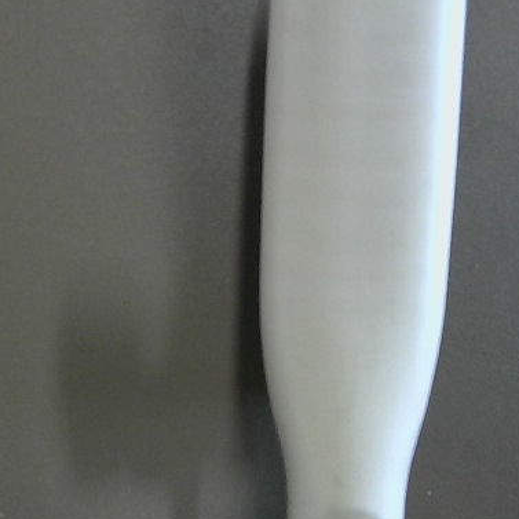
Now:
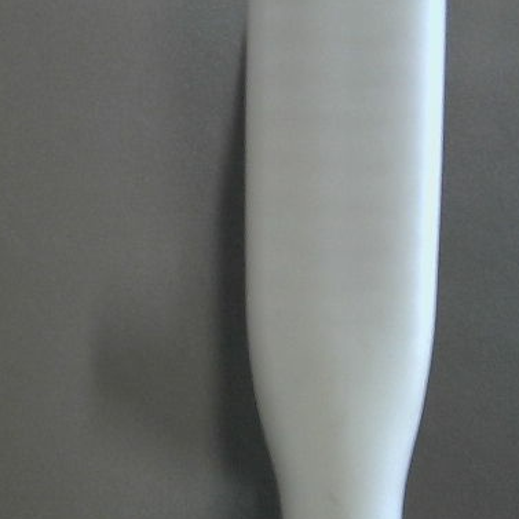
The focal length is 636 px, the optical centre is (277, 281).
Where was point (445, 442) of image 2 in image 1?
[476, 343]
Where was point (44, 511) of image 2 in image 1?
[30, 414]
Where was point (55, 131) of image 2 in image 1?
out of view
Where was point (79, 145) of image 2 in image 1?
out of view
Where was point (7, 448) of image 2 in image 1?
out of view
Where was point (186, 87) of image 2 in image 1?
out of view
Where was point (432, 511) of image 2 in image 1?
[460, 418]
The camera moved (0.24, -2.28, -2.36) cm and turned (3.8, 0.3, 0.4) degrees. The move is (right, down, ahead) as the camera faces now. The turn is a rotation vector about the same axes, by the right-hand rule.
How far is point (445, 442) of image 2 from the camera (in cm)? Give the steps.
Same point in image 1: (476, 343)
Lens distortion: small
Without the rotation = (476, 343) rotated by (-3.8, -0.3, -0.4) degrees = (475, 384)
Parallax in y = 384 - 442 = -58 px
Pixels from centre = 384 - 281 = 103 px
Depth = (focal length * move down - pixels from centre * move ahead) / parallax = (636 * (-2.28) - 103 * (-2.36)) / (-58) = (-1450.08 - (-243.08)) / (-58) = -1207 / (-58) = 20.8 cm
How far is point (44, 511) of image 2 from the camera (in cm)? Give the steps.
Same point in image 1: (30, 414)
Lens distortion: small
Without the rotation = (30, 414) rotated by (-3.8, -0.3, -0.4) degrees = (23, 461)
Parallax in y = 461 - 511 = -50 px
Pixels from centre = 461 - 281 = 180 px
Depth = (focal length * move down - pixels from centre * move ahead) / parallax = (636 * (-2.28) - 180 * (-2.36)) / (-50) = (-1450.08 - (-424.8)) / (-50) = -1025.28 / (-50) = 20.5 cm
